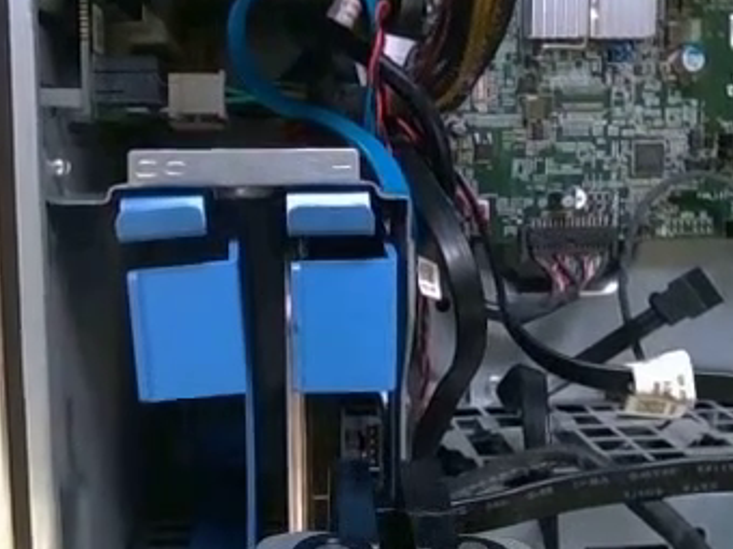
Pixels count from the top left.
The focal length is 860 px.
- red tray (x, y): not visible
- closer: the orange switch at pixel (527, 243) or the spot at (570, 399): not in this picture
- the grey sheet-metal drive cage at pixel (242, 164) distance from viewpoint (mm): 159
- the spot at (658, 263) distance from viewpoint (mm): 323
